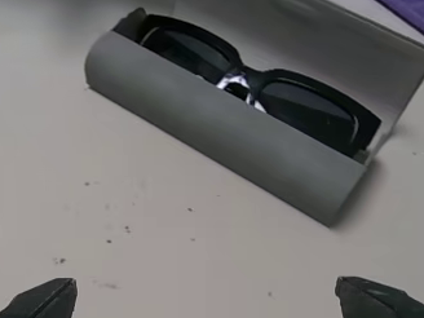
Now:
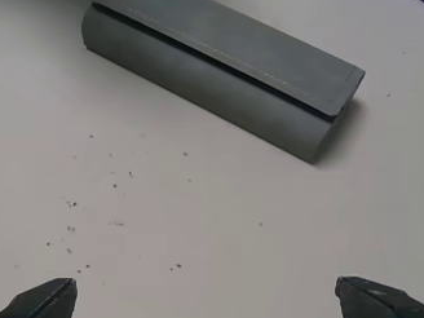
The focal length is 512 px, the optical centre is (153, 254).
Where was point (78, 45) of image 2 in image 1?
[80, 84]
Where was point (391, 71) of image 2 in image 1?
[417, 127]
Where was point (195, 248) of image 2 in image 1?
[196, 317]
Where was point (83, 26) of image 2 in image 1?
[86, 63]
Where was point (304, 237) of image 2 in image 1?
[319, 309]
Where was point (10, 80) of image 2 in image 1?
[4, 116]
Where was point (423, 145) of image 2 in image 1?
out of view
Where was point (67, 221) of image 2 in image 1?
hidden
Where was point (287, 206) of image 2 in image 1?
[301, 272]
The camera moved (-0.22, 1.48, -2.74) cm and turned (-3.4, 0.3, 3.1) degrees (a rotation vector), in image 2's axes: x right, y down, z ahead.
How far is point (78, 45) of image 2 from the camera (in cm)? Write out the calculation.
In image 1: (80, 84)
Lens distortion: small
Corrected for the turn = (80, 84) rotated by (3.4, -0.3, -3.1) degrees = (66, 54)
Shift in x = 66 - 78 = -12 px
Pixels from centre = 66 - 153 = -87 px
Depth = (focal length * move right - pixels from centre * move ahead) / shift = (512 * (-0.22) - (-87) * (-2.74)) / (-12) = (-112.64 - 238.38) / (-12) = -351.02 / (-12) = 29.3 cm
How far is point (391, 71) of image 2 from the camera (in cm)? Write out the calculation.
In image 1: (417, 127)
Lens distortion: small
Corrected for the turn = (417, 127) rotated by (3.4, -0.3, -3.1) degrees = (410, 80)
Shift in x = 410 - 391 = 19 px
Pixels from centre = 410 - 153 = 257 px
Depth = (focal length * move right - pixels from centre * move ahead) / shift = (512 * (-0.22) - 257 * (-2.74)) / 19 = (-112.64 - (-704.18)) / 19 = 591.54 / 19 = 31.1 cm
